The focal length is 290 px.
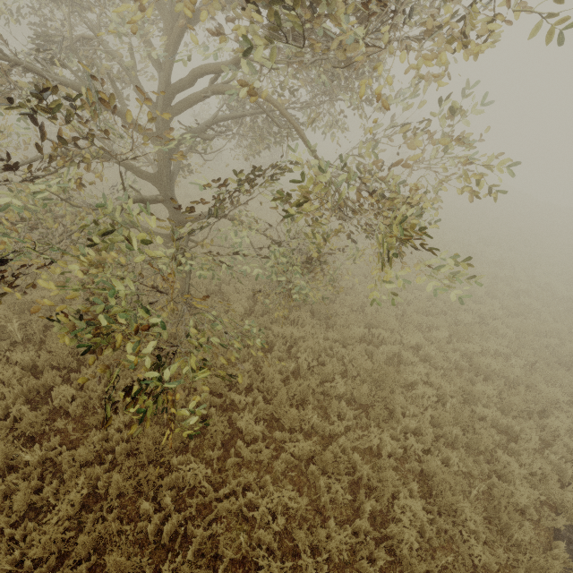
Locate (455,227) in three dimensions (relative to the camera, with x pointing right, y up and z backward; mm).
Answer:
(11321, 3934, -19219)

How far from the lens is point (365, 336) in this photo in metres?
9.03

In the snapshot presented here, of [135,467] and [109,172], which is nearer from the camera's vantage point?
[135,467]

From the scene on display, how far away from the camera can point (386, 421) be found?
6836mm

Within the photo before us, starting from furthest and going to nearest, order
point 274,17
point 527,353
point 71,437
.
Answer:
point 527,353
point 71,437
point 274,17

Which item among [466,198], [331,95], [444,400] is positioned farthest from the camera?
[466,198]

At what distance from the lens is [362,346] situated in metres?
8.30

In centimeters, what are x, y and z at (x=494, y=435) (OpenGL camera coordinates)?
(483, -346, -664)

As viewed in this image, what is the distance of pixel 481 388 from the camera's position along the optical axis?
7477 millimetres

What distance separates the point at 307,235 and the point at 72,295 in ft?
11.2

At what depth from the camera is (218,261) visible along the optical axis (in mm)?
6434

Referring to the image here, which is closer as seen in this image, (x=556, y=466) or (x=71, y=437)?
(x=71, y=437)

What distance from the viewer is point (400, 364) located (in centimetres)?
816

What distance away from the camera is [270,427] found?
6.22 meters

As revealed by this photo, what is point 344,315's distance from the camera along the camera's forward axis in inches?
353

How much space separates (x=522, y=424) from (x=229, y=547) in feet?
23.5

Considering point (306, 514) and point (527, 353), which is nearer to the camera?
point (306, 514)

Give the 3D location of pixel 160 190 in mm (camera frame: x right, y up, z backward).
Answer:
(-2947, 2254, -6711)

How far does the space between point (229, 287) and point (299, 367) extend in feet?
11.6

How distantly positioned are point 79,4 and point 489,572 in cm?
1409

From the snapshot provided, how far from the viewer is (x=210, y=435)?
5.52 m

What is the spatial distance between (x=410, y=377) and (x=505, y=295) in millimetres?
8163

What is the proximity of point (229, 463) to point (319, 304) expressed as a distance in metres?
5.09
